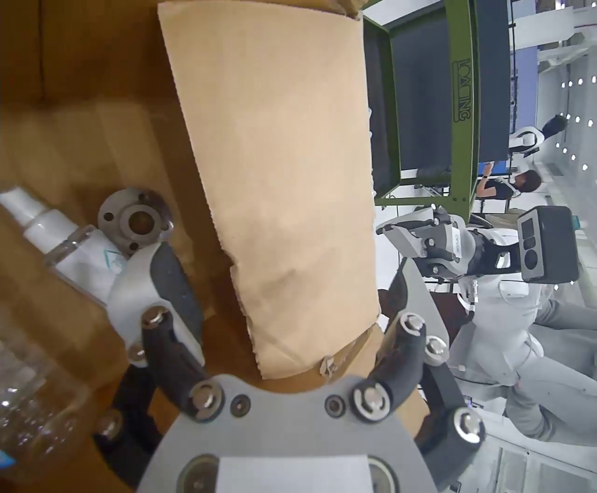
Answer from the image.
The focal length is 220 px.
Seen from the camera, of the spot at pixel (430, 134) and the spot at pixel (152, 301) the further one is the spot at pixel (430, 134).
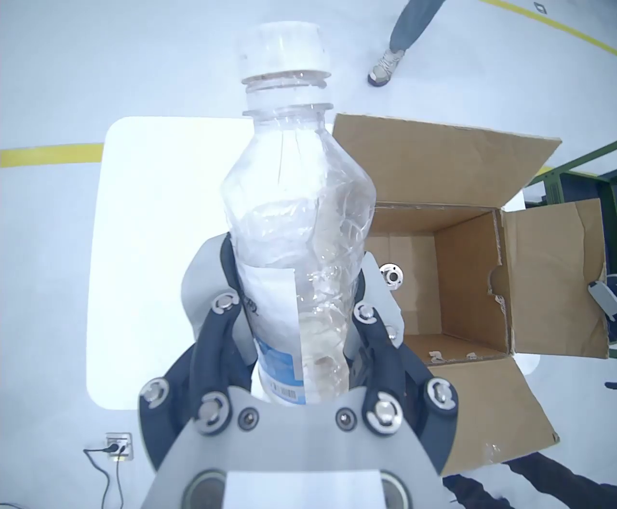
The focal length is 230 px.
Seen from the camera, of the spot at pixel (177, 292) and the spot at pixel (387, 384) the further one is the spot at pixel (177, 292).
